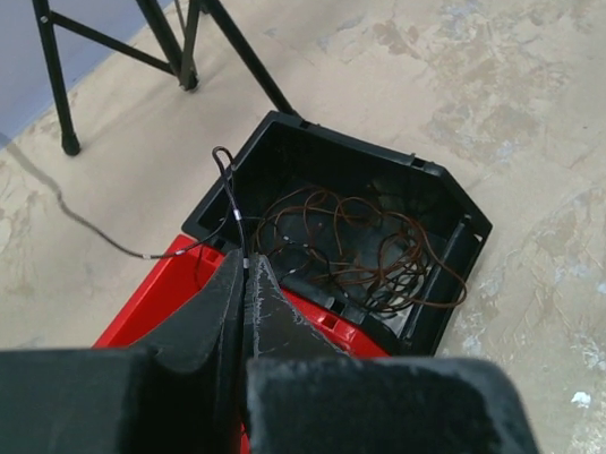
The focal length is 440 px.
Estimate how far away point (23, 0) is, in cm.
51.3
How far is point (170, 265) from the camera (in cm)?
29.9
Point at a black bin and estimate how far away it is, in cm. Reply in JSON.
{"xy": [291, 155], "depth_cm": 36.7}
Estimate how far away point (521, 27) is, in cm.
44.0
